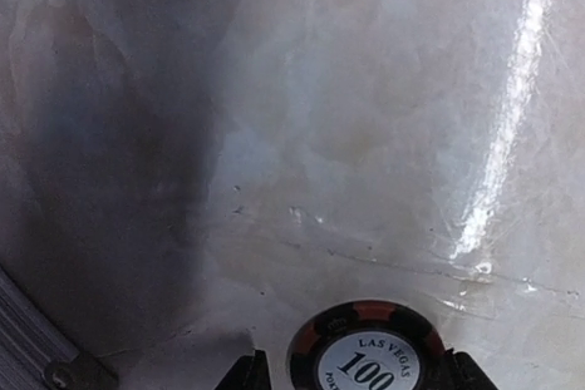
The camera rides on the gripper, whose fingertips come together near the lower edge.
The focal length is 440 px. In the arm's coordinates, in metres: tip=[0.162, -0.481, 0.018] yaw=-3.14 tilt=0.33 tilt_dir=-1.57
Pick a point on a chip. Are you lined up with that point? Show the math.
Chip: pixel (364, 358)
Spot straight below the gripper: (353, 358)
Gap right in the picture ≈ 0.003 m
Gap up in the picture ≈ 0.000 m
Picture right, in the arm's axes = (cos(yaw), sin(yaw)) = (cos(-3.14), sin(-3.14)) = (-1.000, -0.002)
Picture up, in the arm's axes = (-sin(yaw), cos(yaw)) = (0.002, -1.000)
Move = gap right * picture right + gap up * picture up = 0.003 * (-1.000, -0.002) + 0.000 * (0.002, -1.000) = (-0.003, 0.000) m
New position = tip + move = (0.162, -0.481) + (-0.003, 0.000) = (0.159, -0.481) m
Length of the move = sqrt((-0.003)^2 + 0.000^2) = 0.003 m
Lined up (within 0.02 m)? 0.003 < 0.02, so yes
